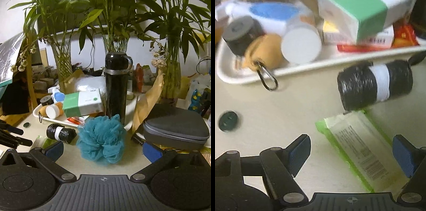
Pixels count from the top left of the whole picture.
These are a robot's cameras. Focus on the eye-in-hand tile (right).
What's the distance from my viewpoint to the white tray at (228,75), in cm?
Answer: 27.9 centimeters
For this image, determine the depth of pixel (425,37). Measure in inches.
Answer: 12.2 inches
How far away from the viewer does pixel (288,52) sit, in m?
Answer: 0.254 meters
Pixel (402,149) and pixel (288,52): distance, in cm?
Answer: 19.5 centimeters
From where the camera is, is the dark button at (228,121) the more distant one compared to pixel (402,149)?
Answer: yes
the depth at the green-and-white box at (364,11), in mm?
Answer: 232 millimeters
